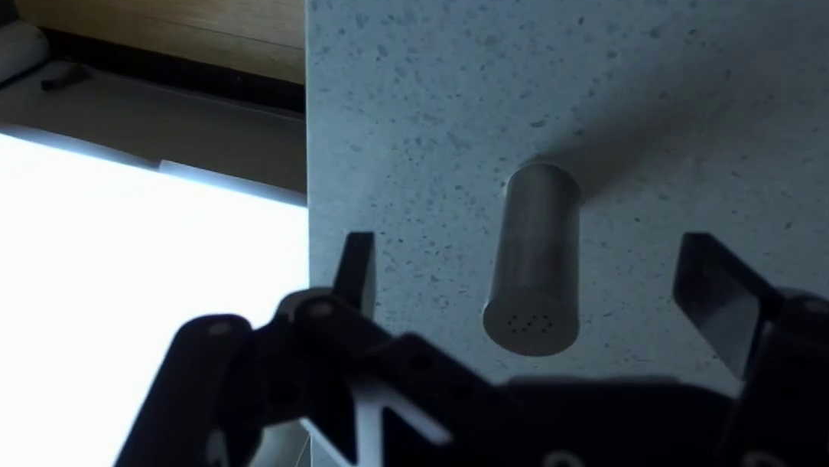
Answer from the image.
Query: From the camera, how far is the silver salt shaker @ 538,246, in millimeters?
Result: 204
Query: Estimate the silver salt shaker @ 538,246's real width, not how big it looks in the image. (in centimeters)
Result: 3.0
